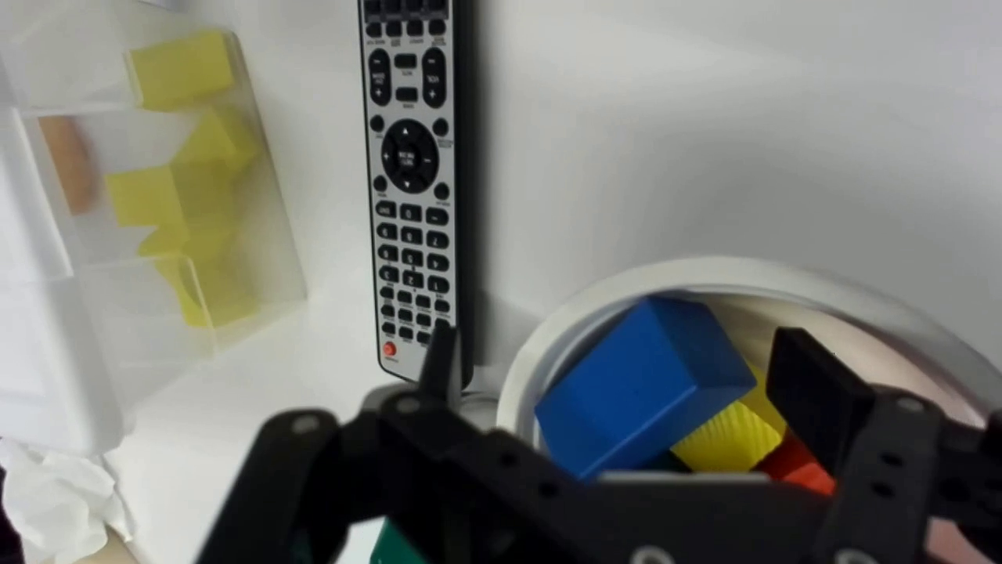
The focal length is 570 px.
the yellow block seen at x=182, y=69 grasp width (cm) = 3.1
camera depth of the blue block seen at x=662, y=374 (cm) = 15.3
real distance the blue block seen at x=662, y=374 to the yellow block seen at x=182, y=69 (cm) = 25.7
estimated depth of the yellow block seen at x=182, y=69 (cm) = 26.9
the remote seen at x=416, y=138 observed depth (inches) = 8.7
